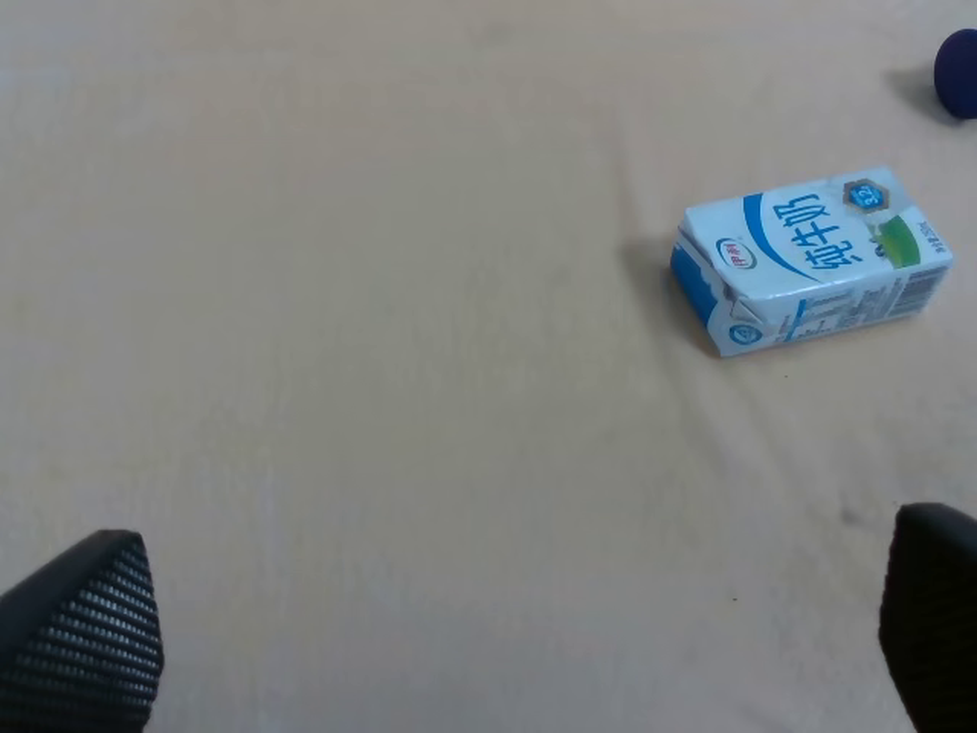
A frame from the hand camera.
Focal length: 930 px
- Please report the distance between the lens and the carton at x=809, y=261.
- 421 mm
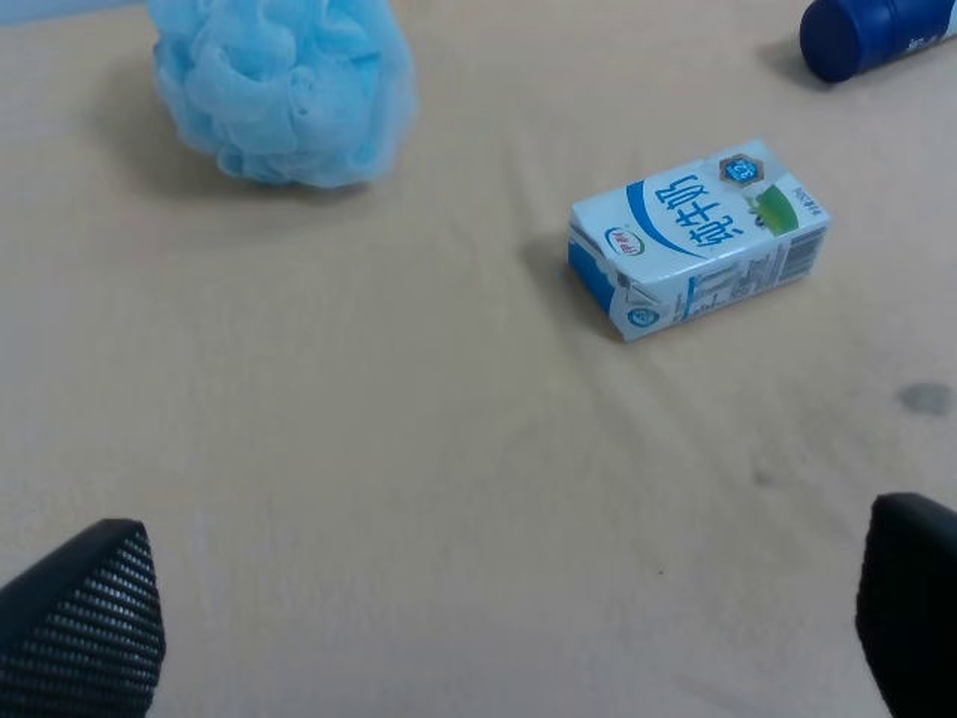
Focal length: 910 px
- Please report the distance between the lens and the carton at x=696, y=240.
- 430 mm
